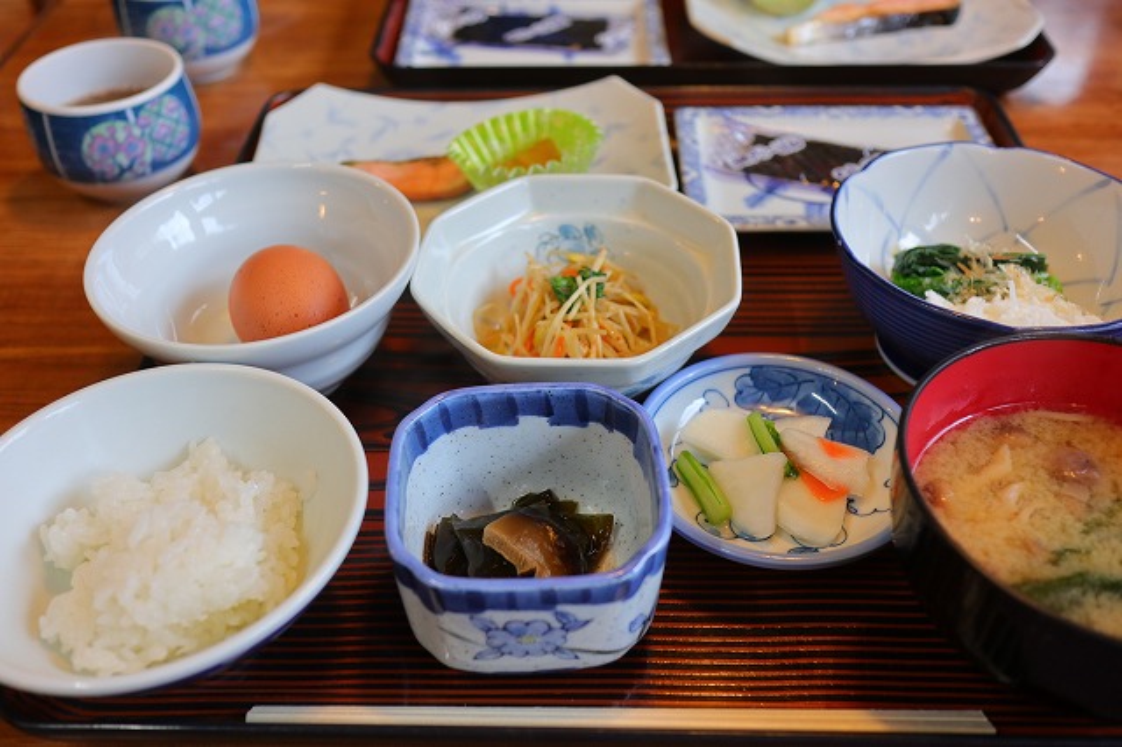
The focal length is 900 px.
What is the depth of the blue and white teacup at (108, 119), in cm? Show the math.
Endpoints: (23, 117), (200, 117)
True span ≈ 9.3 cm
Span in the image = 200 - 23 = 177 px
Depth = focal length × true span / span in the image = 900 × 9.3 / 177 = 47.3 cm
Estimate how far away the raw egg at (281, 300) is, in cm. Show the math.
Endpoints: (227, 300), (349, 300)
True span ≈ 5.0 cm
Span in the image = 349 - 227 = 122 px
Depth = focal length × true span / span in the image = 900 × 5.0 / 122 = 36.9 cm
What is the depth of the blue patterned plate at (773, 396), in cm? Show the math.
Endpoints: (644, 410), (900, 410)
True span ≈ 10.1 cm
Span in the image = 900 - 644 = 256 px
Depth = focal length × true span / span in the image = 900 × 10.1 / 256 = 35.5 cm
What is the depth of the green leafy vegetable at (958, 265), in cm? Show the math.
Endpoints: (892, 268), (1059, 281)
True span ≈ 7.5 cm
Span in the image = √((1059 - 892)² + (281 - 268)²) = 168 px
Depth = focal length × true span / span in the image = 900 × 7.5 / 168 = 40.2 cm
